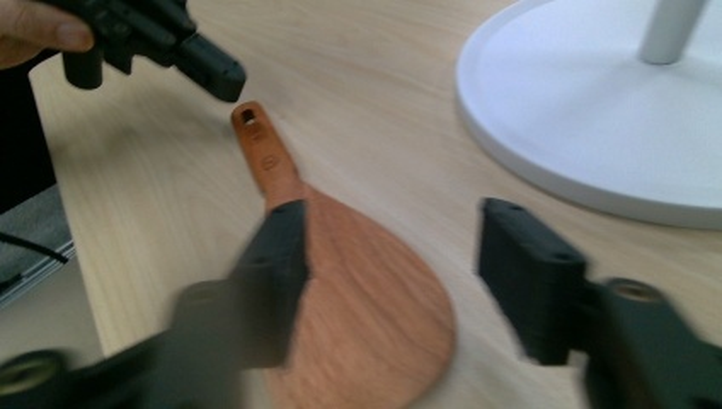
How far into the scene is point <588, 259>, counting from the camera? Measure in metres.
0.068m from the camera.
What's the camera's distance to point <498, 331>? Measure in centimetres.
Around 13.4cm.
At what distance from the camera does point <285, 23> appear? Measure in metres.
That's 0.365m.
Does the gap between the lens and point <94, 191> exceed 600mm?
No.
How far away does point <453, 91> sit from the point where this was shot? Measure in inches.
Estimated at 9.1in.
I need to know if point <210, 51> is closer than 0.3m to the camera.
Yes.
